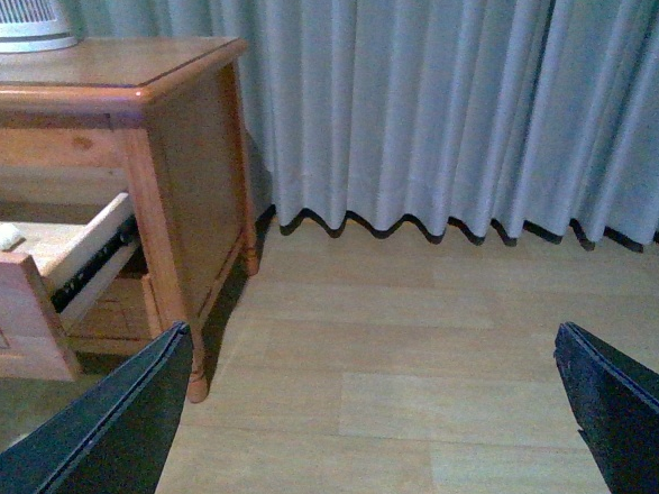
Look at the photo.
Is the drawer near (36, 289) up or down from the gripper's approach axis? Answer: down
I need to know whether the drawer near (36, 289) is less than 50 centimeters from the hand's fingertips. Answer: yes
